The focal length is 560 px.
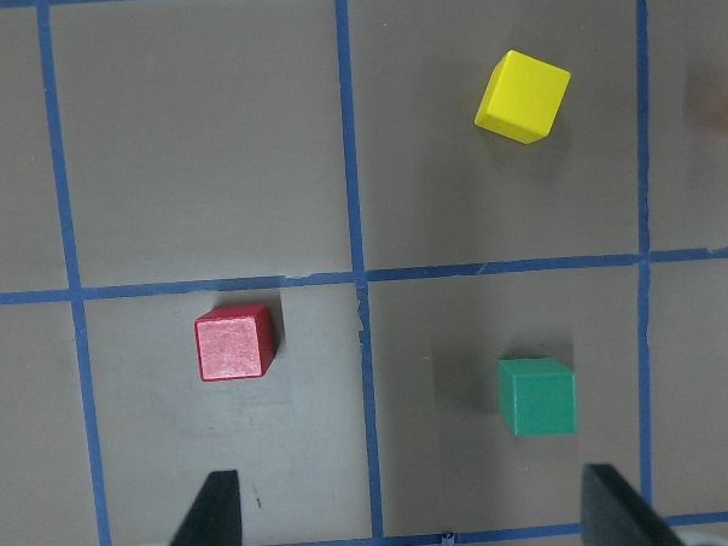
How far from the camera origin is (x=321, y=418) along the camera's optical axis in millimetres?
482

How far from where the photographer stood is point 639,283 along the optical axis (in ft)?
1.560

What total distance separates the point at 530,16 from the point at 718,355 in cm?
32.9

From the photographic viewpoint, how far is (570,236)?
471 mm

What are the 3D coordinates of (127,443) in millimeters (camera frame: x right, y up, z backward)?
(-204, -147, -481)

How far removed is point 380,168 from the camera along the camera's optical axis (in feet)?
1.515

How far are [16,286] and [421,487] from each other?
38.4cm

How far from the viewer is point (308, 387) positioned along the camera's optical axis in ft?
1.572

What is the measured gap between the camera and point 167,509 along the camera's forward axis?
487 millimetres

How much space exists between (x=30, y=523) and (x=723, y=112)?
68.7 centimetres

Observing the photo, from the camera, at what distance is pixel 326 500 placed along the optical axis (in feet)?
1.604

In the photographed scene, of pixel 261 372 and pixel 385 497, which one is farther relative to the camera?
pixel 385 497

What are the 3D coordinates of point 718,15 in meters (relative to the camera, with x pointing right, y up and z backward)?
(0.289, 0.210, -0.456)

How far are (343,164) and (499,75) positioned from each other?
5.42 inches

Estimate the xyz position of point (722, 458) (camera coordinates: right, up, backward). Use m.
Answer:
(0.317, -0.164, -0.492)

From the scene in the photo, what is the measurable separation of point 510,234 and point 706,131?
0.601 ft

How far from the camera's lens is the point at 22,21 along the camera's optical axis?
0.445 meters

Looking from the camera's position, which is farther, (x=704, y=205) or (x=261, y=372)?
(x=704, y=205)

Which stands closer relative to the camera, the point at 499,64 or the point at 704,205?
the point at 499,64

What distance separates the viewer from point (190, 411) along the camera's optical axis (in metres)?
0.479

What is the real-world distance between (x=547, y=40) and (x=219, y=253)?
1.048ft
